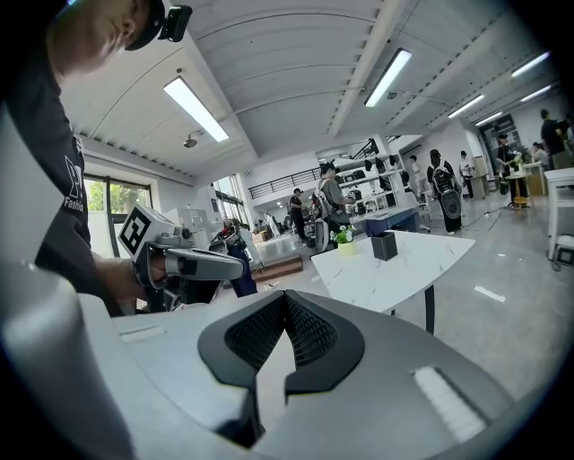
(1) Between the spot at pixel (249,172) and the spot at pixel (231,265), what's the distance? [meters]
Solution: 5.19 metres
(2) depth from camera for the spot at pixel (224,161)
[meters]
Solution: 2.98 metres
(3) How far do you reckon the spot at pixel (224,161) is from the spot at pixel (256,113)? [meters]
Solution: 1.56 metres
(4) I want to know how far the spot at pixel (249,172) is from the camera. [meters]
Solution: 4.76 metres
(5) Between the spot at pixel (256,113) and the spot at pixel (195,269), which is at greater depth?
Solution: the spot at pixel (256,113)
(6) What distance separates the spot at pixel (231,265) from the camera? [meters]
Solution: 0.17 metres
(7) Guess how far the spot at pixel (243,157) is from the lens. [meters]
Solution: 3.07 metres
